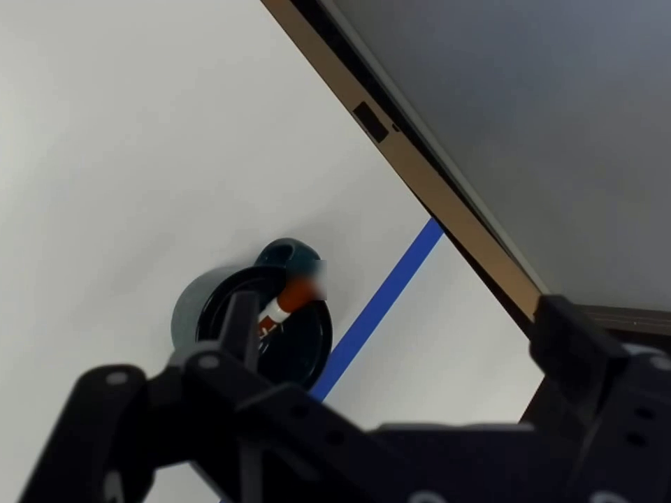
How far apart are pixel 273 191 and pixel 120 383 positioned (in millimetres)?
365

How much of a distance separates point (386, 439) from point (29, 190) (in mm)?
357

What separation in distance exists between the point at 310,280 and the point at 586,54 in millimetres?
911

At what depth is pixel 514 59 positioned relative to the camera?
1.111 meters

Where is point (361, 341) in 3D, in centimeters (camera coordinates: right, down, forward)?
(2.5, 8.9, 50.5)

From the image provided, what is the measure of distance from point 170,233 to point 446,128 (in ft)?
3.646

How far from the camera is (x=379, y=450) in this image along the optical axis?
0.079m

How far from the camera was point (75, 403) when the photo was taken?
0.096 metres

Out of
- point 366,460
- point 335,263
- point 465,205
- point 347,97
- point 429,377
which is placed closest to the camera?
point 366,460

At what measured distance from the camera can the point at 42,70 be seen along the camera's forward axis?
14.17 inches

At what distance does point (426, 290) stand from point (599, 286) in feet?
3.792

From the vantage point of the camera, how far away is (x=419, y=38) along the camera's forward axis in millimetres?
1218

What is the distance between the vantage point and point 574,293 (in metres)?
1.600

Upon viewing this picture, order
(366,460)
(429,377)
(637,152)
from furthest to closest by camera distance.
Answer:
1. (637,152)
2. (429,377)
3. (366,460)

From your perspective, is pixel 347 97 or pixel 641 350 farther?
pixel 347 97

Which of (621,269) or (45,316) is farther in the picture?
(621,269)

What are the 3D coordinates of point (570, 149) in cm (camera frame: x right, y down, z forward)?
(52.6, -23.1, 120.2)

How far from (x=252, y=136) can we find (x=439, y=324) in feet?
0.918

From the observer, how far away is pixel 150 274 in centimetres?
40.1

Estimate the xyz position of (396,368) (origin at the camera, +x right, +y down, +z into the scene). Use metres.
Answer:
(0.061, 0.119, 0.528)

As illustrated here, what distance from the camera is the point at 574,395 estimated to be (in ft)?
0.462

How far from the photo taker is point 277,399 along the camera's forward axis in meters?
0.093

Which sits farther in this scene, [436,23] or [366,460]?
[436,23]
